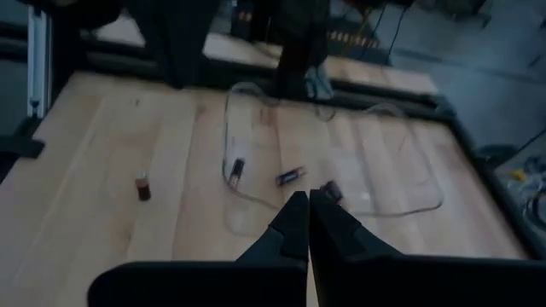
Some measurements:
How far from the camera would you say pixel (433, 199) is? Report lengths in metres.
I'd estimate 0.454 metres.

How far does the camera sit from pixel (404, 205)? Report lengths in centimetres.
Maybe 43.3 centimetres.

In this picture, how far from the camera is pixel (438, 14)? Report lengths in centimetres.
The camera is 388.7 centimetres from pixel (438, 14).

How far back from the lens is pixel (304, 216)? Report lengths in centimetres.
Maybe 8.1 centimetres.

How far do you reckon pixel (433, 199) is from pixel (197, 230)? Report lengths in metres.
It's about 0.375 metres.

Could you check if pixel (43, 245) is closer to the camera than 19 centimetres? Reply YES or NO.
NO

